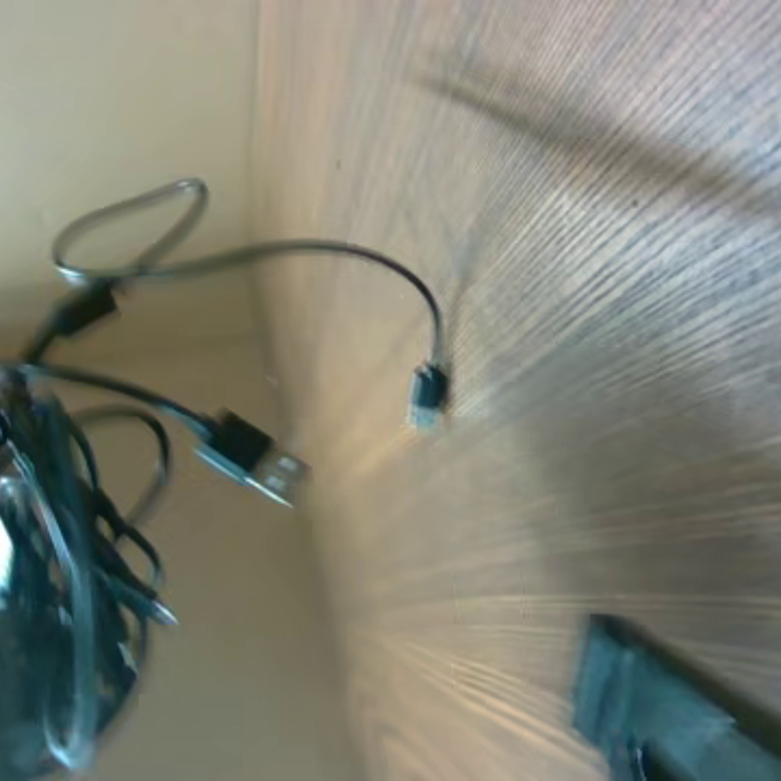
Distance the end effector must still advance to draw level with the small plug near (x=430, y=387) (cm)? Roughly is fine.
Roughly 24 cm ahead of the tips.
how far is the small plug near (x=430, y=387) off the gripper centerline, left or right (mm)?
58 mm right.
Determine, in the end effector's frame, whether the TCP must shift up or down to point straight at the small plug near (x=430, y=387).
It's down.
